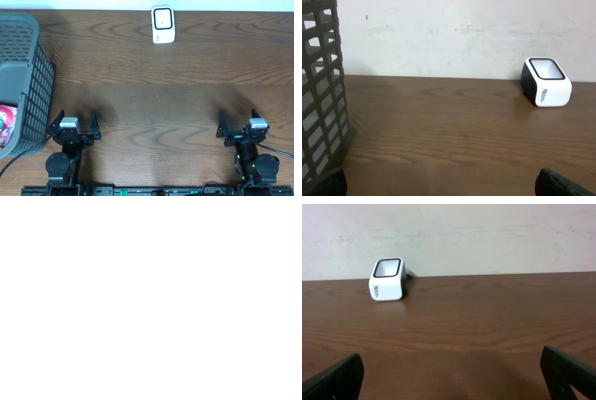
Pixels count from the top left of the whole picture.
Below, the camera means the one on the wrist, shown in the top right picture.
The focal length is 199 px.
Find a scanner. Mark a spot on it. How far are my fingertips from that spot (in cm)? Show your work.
Where the fingertips would meet: at (438, 179), depth ≈ 9.5 cm
Scanner: at (546, 82), depth ≈ 45.8 cm
Ahead = object depth − fingertip depth = 45.8 − 9.5 = 36.3 cm
Right of the fingertips ≈ 24.8 cm
Down from the fingertips ≈ -9.5 cm
Total distance = √(ahead² + right² + down²) = √(36.3² + 24.8² + (-9.5)²) = 45.0 cm
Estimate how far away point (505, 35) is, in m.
0.56
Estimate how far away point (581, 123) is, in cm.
42.9
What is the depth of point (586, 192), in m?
0.07
